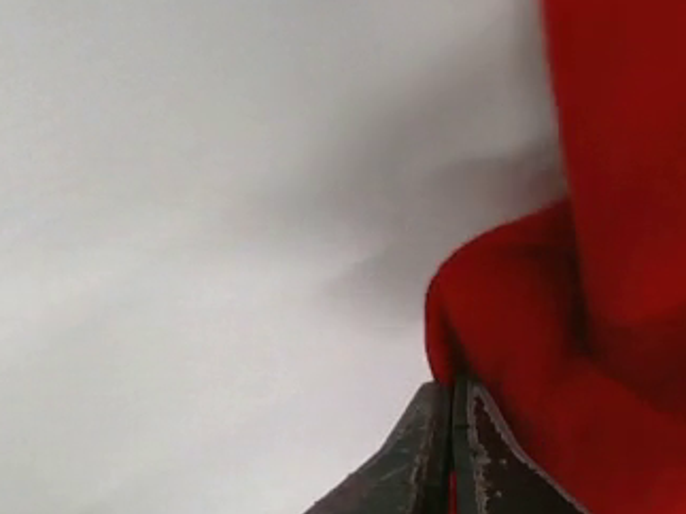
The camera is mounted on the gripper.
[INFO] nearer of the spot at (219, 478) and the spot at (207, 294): the spot at (207, 294)
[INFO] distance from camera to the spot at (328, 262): 0.164 m
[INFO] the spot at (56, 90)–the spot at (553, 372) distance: 0.094 m
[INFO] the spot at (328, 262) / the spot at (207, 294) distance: 0.024 m
